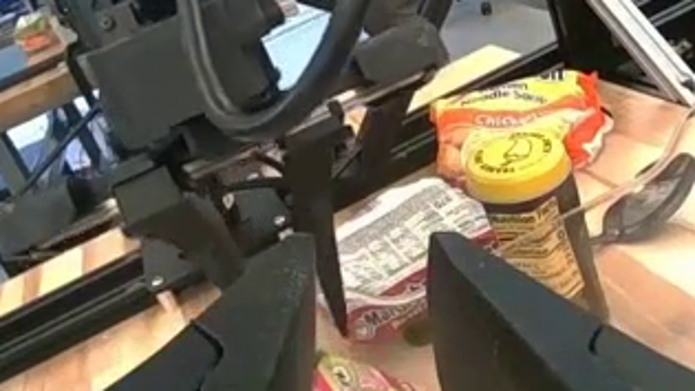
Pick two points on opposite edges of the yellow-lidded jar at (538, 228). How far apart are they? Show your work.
Real size ~ 4.5 cm
Opposite edges: (497, 239), (583, 217)
Apparent size = sqrt((583 - 497)**2 + (239 - 217)**2) = 89 px
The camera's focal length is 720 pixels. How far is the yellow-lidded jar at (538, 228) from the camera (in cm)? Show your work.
Depth = focal length * real size / apparent size = 720 * 4.5 / 89 = 36.4 cm
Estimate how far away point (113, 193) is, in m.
0.26
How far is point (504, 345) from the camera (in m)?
0.08
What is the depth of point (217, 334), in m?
0.07
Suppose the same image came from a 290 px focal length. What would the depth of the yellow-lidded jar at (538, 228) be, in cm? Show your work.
Depth = focal length * real size / apparent size = 290 * 4.5 / 89 = 14.7 cm
